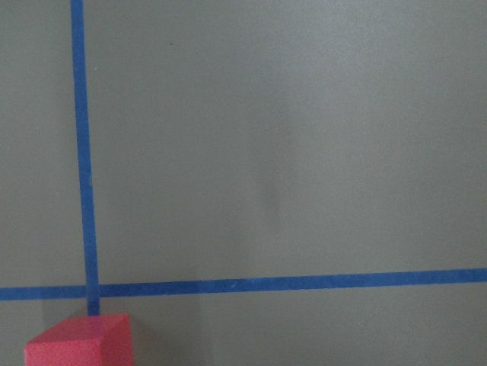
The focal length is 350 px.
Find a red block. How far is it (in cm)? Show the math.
Pixel: (90, 341)
Edge pixels: (30, 340), (130, 340)
Apparent span = 130 - 30 = 100 px
True span ≈ 6.6 cm
Distance = focal length * true span / apparent span = 350 * 6.6 / 100 = 23.1 cm
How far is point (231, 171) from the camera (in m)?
0.267
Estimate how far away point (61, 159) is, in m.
0.276
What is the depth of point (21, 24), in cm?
27.9
